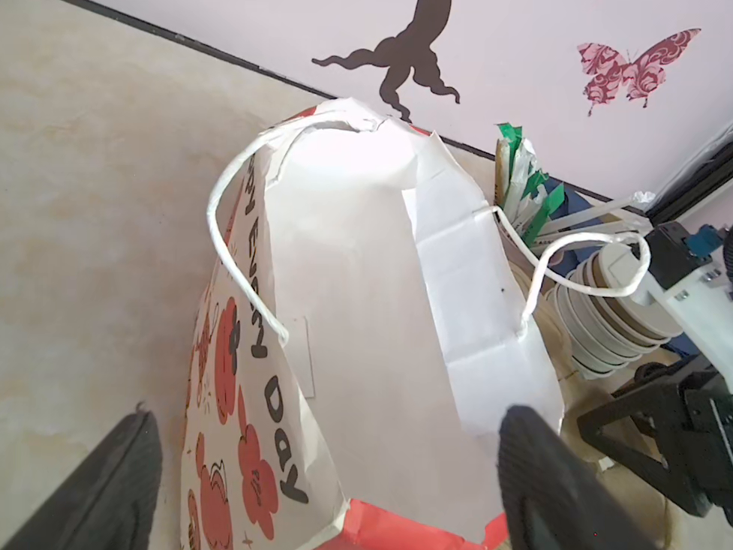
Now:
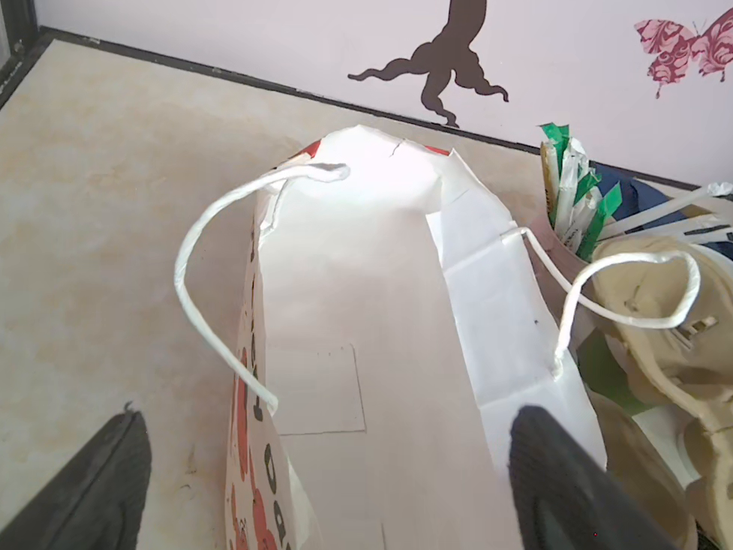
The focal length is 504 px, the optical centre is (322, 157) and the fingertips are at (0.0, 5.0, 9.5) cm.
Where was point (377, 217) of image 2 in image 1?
[350, 191]
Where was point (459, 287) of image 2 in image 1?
[431, 257]
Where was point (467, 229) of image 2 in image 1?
[442, 206]
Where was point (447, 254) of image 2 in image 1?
[421, 227]
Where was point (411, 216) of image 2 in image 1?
[384, 192]
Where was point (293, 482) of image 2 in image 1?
[303, 409]
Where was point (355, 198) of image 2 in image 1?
[335, 170]
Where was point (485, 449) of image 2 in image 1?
[452, 406]
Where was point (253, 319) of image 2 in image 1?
[253, 265]
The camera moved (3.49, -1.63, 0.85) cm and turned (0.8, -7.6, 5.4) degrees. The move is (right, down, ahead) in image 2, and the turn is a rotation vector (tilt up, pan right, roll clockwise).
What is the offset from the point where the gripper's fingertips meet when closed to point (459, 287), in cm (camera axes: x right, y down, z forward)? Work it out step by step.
In image 1: (431, 257)
Lens distortion: small
Without the rotation = (431, 257) rotated by (-0.8, 7.6, -5.4) degrees = (514, 254)
Disparity in x = 514 - 459 = 55 px
Pixels from centre = 514 - 322 = 192 px
Depth = (focal length * move right - pixels from centre * move ahead) / disparity = (504 * 3.49 - 192 * 0.85) / 55 = (1758.96 - 163.2) / 55 = 1595.76 / 55 = 29.0 cm
Right of the camera ≈ 7.9 cm
Down from the camera ≈ 7.0 cm
From the fingertips = (right, down, depth) - fingertips = (7.9, 7.0, 29.0) - (0.0, 5.0, 9.5) = (7.9, 2.0, 19.5) cm
Would closing now pinch that exact spot? no
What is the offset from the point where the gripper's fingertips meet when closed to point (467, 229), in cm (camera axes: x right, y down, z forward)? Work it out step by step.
In image 1: (442, 206)
Lens distortion: small
Without the rotation = (442, 206) rotated by (-0.8, 7.6, -5.4) degrees = (520, 200)
Disparity in x = 520 - 467 = 53 px
Pixels from centre = 520 - 322 = 198 px
Depth = (focal length * move right - pixels from centre * move ahead) / disparity = (504 * 3.49 - 198 * 0.85) / 53 = (1758.96 - 168.3) / 53 = 1590.66 / 53 = 30.0 cm
Right of the camera ≈ 8.7 cm
Down from the camera ≈ 4.0 cm
From the fingertips = (right, down, depth) - fingertips = (8.7, 4.0, 30.0) - (0.0, 5.0, 9.5) = (8.7, -1.0, 20.5) cm
Would closing now pinch that exact spot? no
